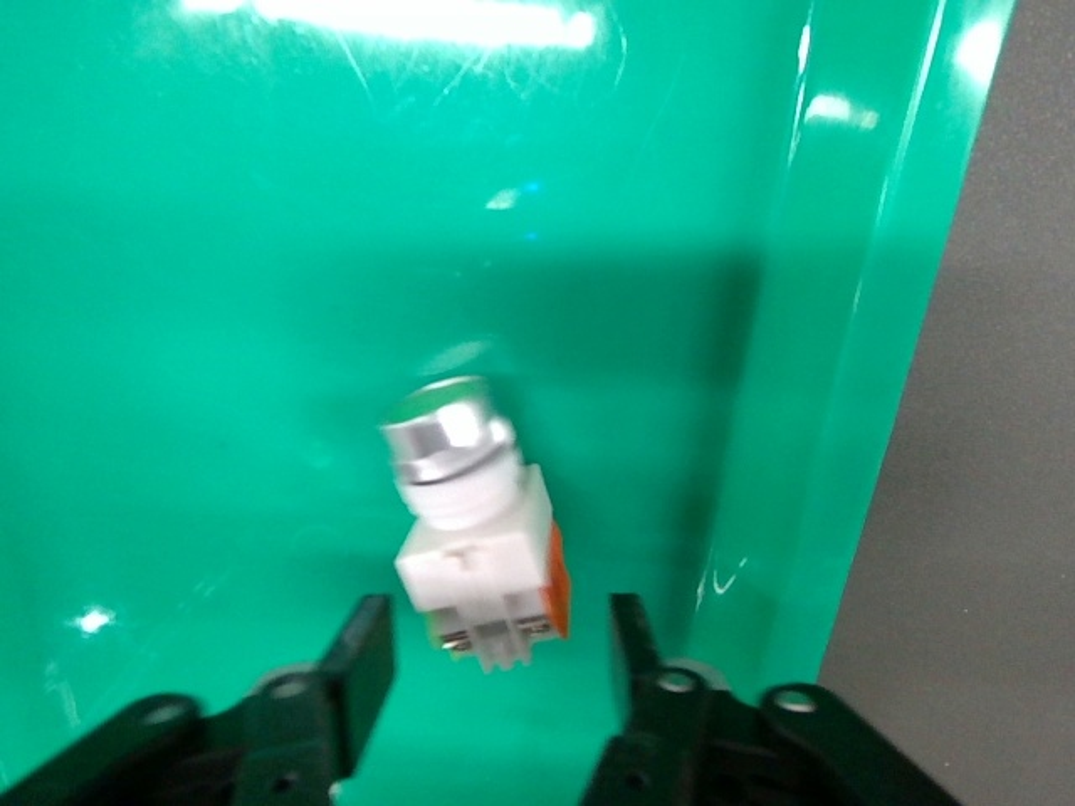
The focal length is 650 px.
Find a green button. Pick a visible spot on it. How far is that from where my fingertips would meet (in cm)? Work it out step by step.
Where the fingertips would meet: at (501, 656), depth: about 16.4 cm
Green button: at (471, 521), depth: about 14.2 cm
Ahead = object depth - fingertip depth = 14.2 - 16.4 = -2.2 cm
Right of the fingertips: about -0.5 cm
Down from the fingertips: about -3.8 cm
Straight-line distance = sqrt(ahead^2 + right^2 + down^2) = sqrt((-2.2)^2 + (-0.5)^2 + (-3.8)^2) = 4.4 cm
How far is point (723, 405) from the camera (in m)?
0.163
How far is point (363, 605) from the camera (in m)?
0.151
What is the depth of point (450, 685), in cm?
19.7
